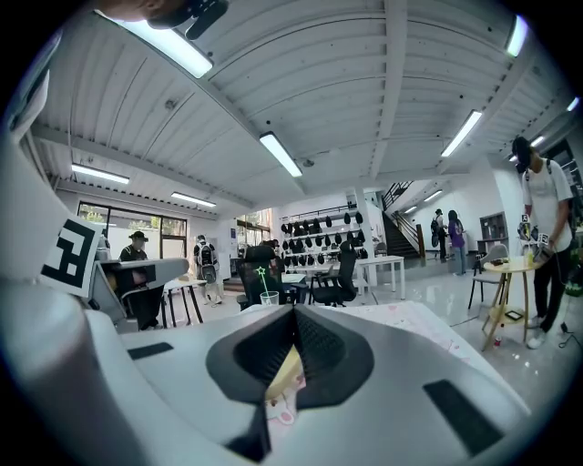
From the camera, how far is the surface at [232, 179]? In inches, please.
~120.3 inches.

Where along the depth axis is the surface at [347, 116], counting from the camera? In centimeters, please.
~160.1 centimeters.

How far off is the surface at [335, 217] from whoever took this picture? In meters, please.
~3.144 meters.

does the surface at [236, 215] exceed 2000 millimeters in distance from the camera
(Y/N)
Y.

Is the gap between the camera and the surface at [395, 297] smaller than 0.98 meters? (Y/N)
N.

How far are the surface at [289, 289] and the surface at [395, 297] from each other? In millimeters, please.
~2162 millimeters.

